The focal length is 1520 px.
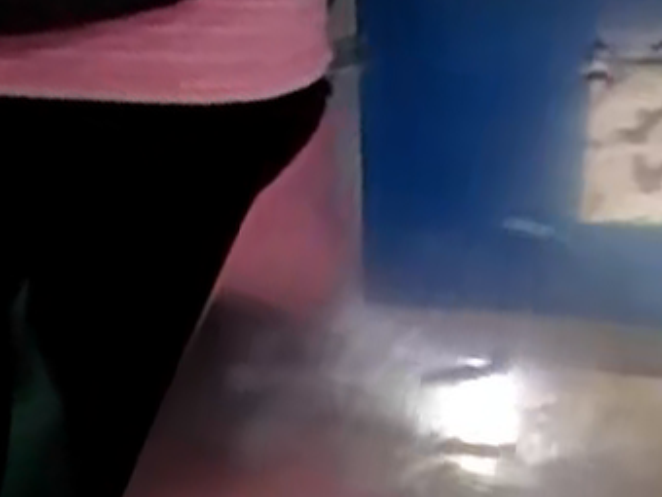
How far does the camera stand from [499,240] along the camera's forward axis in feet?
4.295

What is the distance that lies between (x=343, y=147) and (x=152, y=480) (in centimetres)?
26.8

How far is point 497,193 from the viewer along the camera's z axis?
1281mm

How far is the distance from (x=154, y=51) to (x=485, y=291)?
2.021ft

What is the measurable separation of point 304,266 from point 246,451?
0.168 m

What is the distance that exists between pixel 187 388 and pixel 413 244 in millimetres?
453

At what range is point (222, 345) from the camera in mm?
974

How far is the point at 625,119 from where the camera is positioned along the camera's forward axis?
45.44 inches

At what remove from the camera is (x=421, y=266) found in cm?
142.2

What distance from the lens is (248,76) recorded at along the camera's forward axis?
0.820 metres

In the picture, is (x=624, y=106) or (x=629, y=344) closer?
(x=624, y=106)

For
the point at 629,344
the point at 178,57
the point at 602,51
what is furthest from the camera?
the point at 629,344

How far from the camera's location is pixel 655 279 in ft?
3.851

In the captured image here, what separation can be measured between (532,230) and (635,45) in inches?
9.49

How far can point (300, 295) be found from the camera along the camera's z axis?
0.923 metres

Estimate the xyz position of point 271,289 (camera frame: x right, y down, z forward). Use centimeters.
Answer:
(-3.6, 2.5, 92.1)

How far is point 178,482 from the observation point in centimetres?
105.9

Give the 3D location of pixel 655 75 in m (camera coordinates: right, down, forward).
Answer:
(0.233, -0.125, 1.086)

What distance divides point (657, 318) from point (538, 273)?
0.370 feet

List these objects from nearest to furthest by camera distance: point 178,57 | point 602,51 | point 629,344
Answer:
1. point 178,57
2. point 602,51
3. point 629,344

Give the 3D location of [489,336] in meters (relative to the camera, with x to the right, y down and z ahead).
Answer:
(0.146, 0.081, 1.391)

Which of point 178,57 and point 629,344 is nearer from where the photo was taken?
point 178,57

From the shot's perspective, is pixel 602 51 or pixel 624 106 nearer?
pixel 602 51
